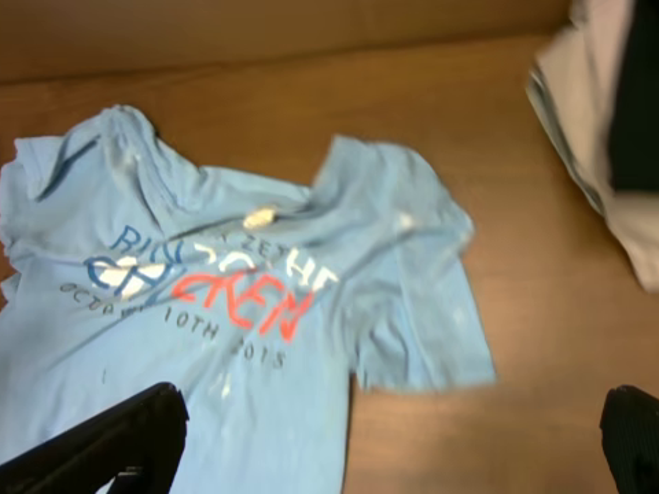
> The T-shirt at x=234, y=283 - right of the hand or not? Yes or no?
No.
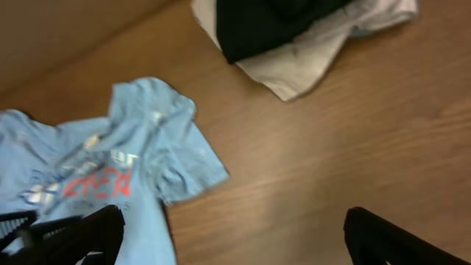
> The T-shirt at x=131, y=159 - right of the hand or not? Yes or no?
No.
